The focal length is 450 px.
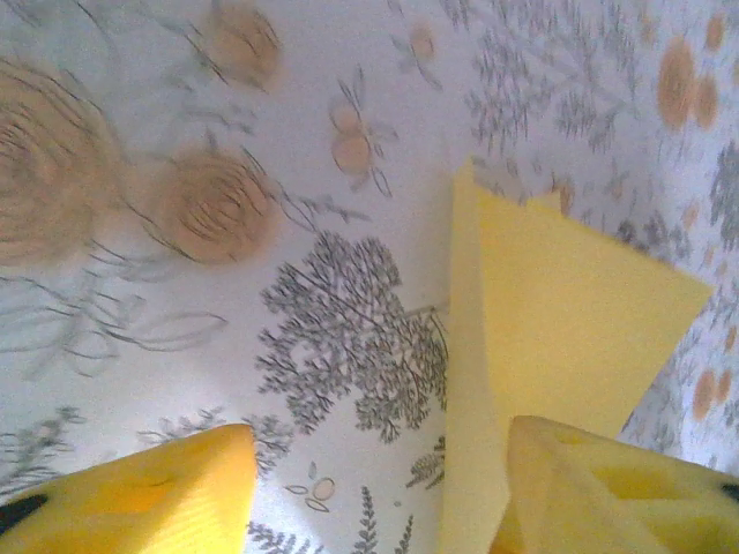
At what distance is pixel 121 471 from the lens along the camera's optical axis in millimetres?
72

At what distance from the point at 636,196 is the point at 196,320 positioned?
0.221m

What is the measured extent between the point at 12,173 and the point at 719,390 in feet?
1.441

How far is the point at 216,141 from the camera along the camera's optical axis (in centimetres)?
10.7

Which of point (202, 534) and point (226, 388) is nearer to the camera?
point (202, 534)

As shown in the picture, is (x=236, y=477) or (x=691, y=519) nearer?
(x=691, y=519)

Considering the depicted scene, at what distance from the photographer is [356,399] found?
0.464 ft

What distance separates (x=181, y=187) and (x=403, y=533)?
0.139m

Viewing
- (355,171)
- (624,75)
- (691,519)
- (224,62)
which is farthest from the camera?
(624,75)

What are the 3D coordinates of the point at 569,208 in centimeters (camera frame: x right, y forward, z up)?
(8.6, 19.6, 3.0)

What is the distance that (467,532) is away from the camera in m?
0.161

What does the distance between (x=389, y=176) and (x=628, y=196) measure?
15.1cm

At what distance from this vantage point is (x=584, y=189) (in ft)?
0.658

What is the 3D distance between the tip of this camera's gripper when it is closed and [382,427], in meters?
0.058

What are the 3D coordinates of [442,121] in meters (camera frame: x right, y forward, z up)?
(0.023, 0.147, 0.051)

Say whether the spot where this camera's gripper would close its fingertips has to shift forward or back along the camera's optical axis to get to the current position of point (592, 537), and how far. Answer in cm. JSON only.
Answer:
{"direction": "back", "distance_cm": 3.4}

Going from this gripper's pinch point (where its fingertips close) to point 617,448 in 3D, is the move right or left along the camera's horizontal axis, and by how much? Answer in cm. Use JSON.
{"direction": "right", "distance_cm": 3.9}

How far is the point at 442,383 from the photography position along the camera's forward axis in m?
0.163

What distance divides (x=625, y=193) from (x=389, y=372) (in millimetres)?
159

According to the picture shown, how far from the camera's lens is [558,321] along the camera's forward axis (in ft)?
0.549

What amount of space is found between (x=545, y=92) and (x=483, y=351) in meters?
0.105

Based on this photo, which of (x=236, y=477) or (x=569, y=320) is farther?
(x=569, y=320)

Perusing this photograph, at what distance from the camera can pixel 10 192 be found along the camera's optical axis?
8.6cm

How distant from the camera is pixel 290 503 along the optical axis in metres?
0.132

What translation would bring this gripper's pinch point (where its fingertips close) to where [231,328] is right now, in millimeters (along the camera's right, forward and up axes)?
(-38, 22, 21)

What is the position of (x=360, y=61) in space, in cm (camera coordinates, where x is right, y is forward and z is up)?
(-0.4, 12.7, 6.1)

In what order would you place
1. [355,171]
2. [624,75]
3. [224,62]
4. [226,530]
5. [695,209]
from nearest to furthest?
[226,530] < [224,62] < [355,171] < [624,75] < [695,209]
